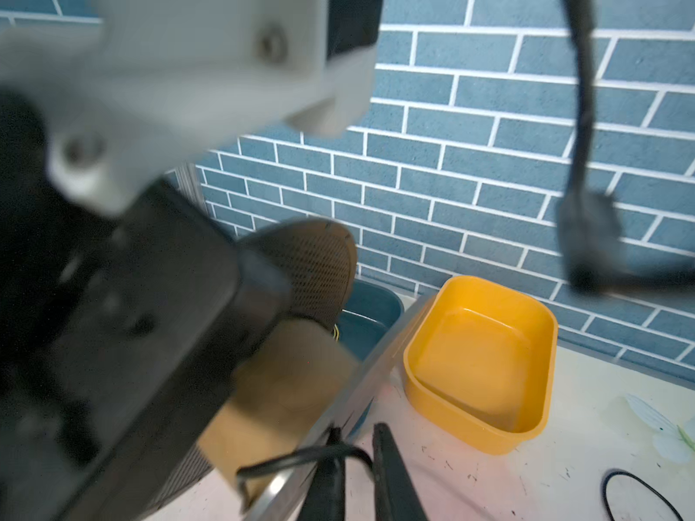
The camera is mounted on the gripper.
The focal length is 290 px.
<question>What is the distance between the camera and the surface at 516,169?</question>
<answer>16.0in</answer>
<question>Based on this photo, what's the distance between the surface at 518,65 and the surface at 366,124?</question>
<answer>8.3in</answer>
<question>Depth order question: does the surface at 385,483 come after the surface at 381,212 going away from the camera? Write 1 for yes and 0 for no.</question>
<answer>0</answer>
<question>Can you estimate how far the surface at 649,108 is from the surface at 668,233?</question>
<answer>6.0in</answer>
